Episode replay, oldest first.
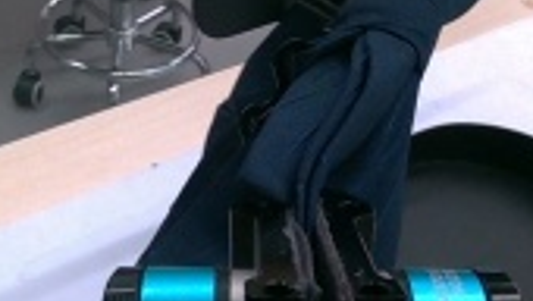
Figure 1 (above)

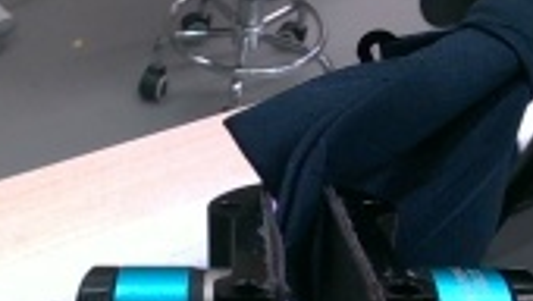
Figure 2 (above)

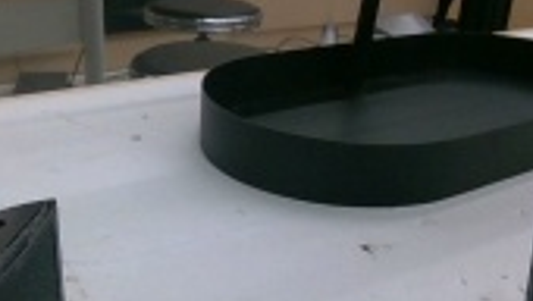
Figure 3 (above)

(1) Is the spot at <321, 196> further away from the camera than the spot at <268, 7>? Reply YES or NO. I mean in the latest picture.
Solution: NO
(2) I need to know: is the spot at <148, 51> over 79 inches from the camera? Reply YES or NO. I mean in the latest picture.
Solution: NO
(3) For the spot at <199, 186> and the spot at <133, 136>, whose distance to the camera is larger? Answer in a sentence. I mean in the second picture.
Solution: My answer is the spot at <133, 136>.
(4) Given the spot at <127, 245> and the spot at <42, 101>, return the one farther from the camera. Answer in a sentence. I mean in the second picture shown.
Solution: The spot at <42, 101> is the more distant one.
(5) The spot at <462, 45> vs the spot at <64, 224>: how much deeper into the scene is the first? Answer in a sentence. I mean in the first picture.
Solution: The spot at <462, 45> is farther by 7.5 inches.
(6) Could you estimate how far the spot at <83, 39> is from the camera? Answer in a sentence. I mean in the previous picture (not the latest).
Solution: It's roughly 61.4 inches from the lens.
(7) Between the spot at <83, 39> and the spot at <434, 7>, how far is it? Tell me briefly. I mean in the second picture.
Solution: About 59.0 inches.
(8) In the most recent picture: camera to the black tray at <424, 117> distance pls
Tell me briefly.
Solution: Depth: 17.0 inches.
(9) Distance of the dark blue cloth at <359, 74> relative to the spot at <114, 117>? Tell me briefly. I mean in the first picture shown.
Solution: approx 13.3 inches
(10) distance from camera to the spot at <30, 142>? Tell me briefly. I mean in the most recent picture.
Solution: 14.0 inches.
